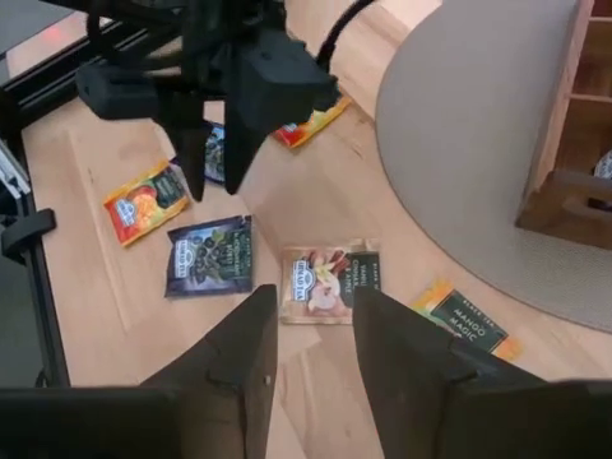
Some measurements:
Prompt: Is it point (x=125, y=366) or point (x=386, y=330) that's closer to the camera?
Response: point (x=386, y=330)

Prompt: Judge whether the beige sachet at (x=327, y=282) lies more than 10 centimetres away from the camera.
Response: yes

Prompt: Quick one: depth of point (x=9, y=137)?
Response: approx. 47.8 centimetres

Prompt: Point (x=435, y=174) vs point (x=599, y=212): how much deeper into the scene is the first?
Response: approx. 8.0 centimetres

